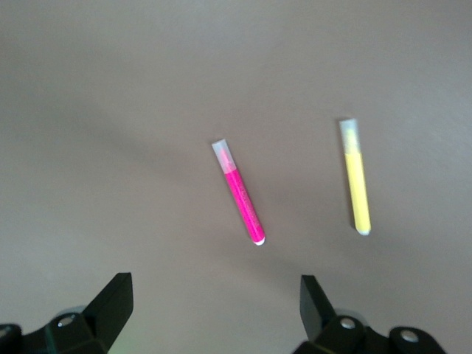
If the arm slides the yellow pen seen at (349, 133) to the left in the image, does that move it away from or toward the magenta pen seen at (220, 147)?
toward
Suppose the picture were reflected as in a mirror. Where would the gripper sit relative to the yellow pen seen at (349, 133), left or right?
right
